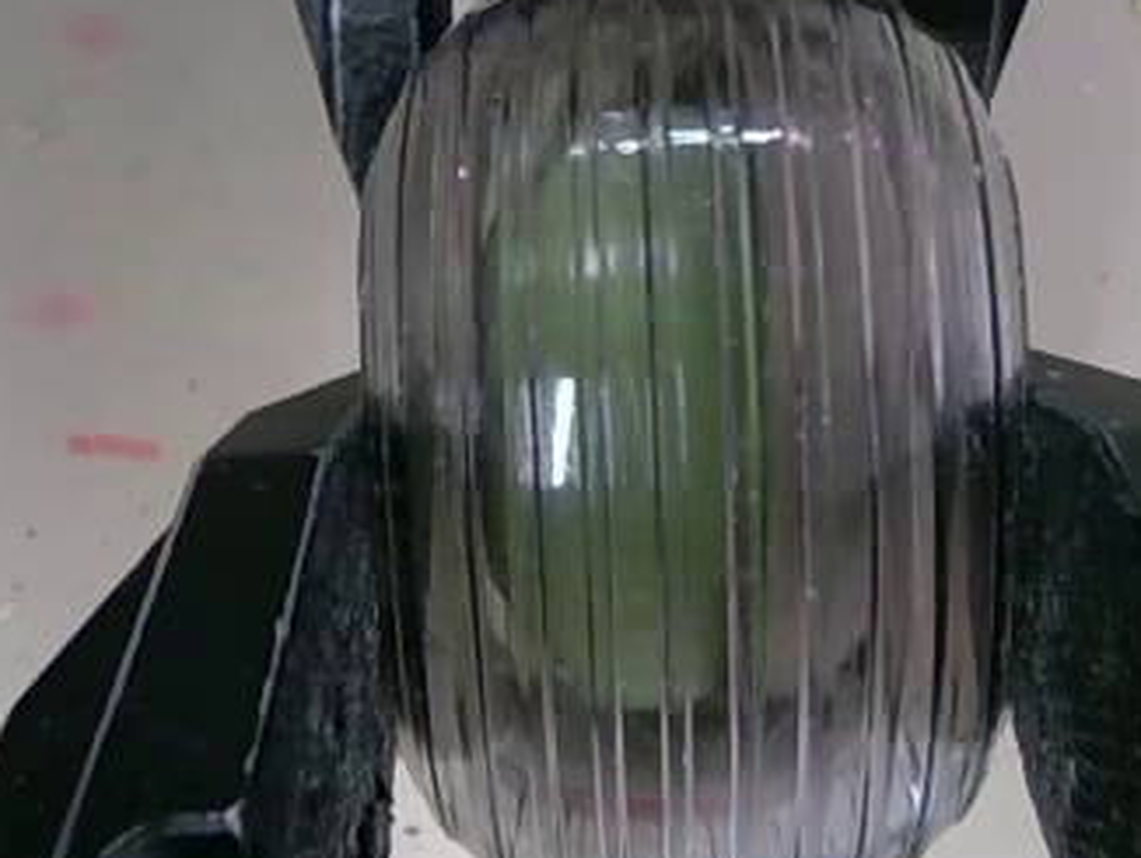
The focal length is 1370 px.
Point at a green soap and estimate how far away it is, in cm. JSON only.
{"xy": [631, 400], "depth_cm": 8.1}
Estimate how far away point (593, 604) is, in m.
0.082
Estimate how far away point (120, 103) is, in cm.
17.6
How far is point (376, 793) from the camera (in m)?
0.083
